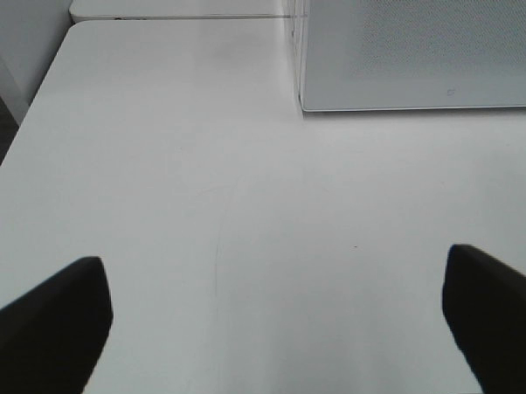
<question>Before grasping the microwave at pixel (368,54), what lateral and vertical alignment move is needed?</question>
<answer>0.103 m to the right, then 0.044 m up</answer>
<question>Teleop check — nudging the hand 0.2 m forward, would it still be short of the microwave? True or false?</question>
<answer>true</answer>
